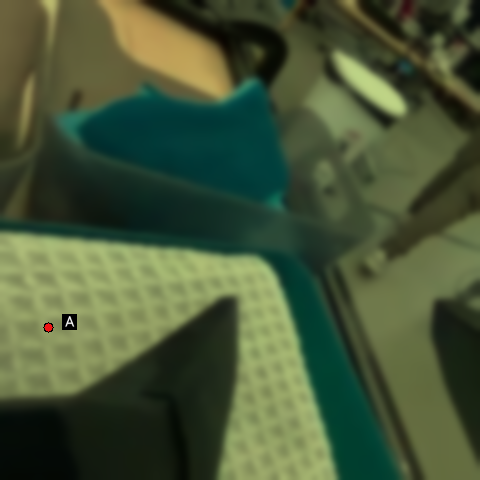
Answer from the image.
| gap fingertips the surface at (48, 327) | 7.7 centimeters |
